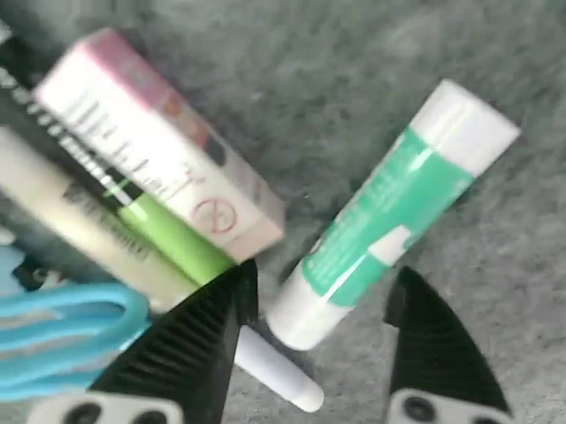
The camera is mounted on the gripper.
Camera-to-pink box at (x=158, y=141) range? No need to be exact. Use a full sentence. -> The camera is separated from the pink box at (x=158, y=141) by 3 inches.
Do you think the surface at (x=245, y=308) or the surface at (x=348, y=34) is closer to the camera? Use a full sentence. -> The nearer to the camera, of the surface at (x=245, y=308) and the surface at (x=348, y=34), is the surface at (x=348, y=34).
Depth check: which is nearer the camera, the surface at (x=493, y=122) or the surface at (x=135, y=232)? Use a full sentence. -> Between the surface at (x=135, y=232) and the surface at (x=493, y=122), the nearer to the camera turns out to be the surface at (x=493, y=122).
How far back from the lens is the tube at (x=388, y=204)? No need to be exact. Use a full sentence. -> From the viewpoint of this photo, the tube at (x=388, y=204) is 4 inches away.
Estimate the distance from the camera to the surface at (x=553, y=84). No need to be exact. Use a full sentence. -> The range from the camera to the surface at (x=553, y=84) is 4 inches.
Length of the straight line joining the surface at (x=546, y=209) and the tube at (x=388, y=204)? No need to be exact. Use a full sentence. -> The surface at (x=546, y=209) and the tube at (x=388, y=204) sit about 2 inches from each other.
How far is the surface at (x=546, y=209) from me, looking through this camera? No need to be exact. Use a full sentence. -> The surface at (x=546, y=209) has a depth from the camera of 5 inches.
